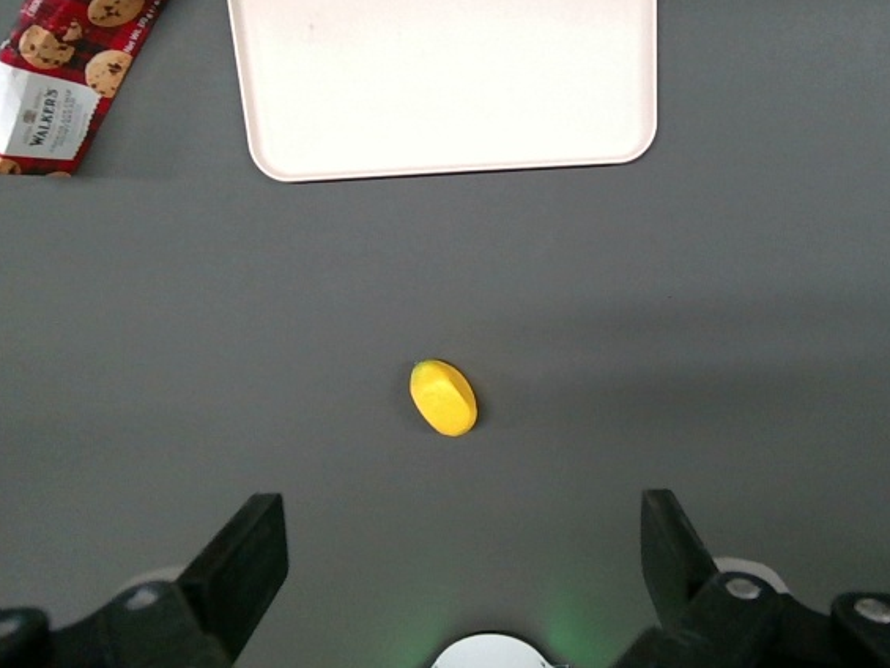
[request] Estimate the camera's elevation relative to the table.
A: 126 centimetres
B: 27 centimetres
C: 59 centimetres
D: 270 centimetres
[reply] C: 59 centimetres
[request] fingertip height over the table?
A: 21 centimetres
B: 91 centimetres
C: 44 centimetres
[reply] C: 44 centimetres
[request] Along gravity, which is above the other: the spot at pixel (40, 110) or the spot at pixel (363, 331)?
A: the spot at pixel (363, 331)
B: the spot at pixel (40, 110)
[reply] B: the spot at pixel (40, 110)
